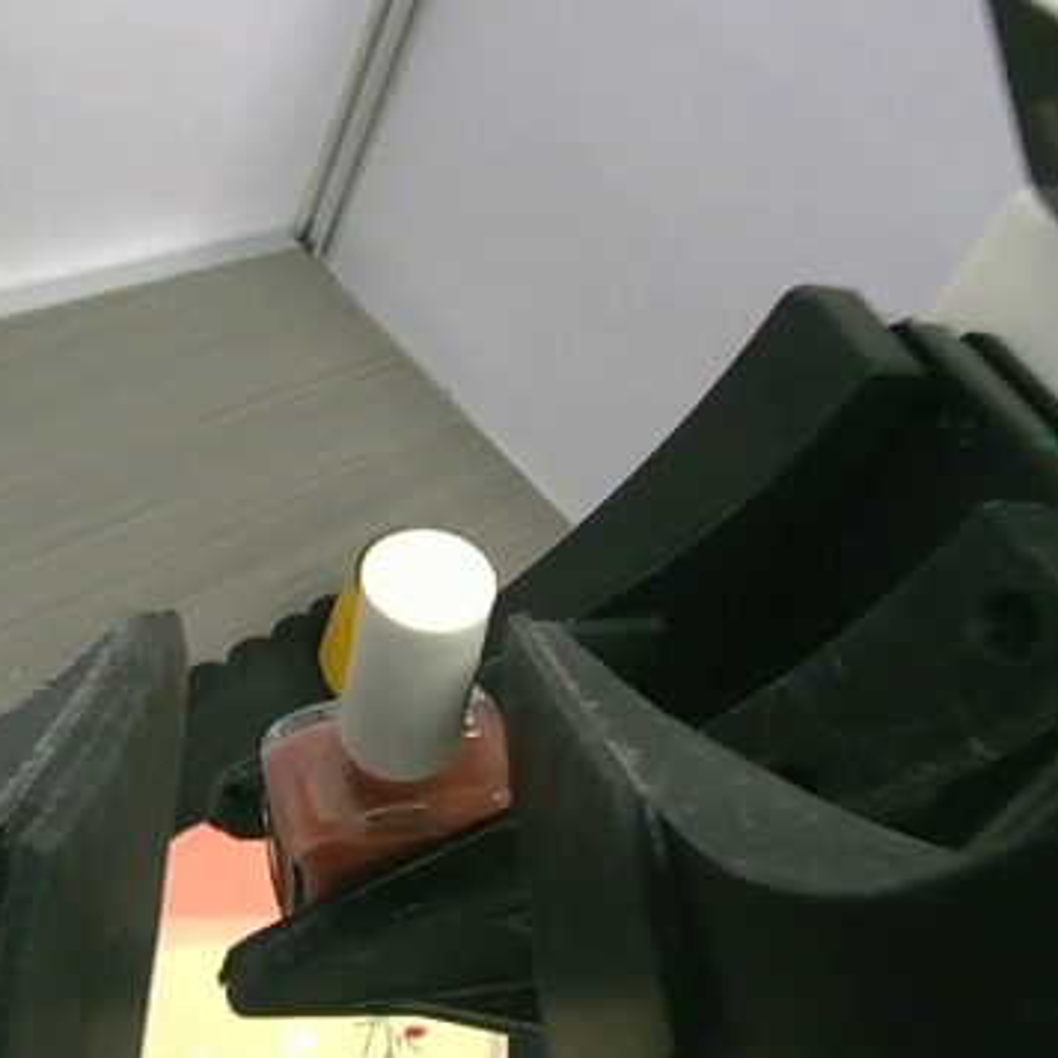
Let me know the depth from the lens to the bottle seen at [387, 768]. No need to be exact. 151 mm.
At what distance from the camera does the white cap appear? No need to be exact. 134 mm.
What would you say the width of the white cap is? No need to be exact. 15 mm.
